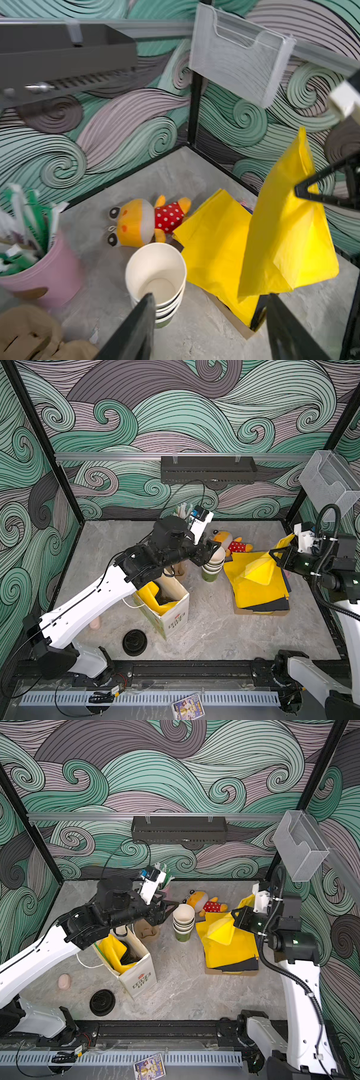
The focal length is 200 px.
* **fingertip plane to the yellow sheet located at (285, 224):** 140 mm
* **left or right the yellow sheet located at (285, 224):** right
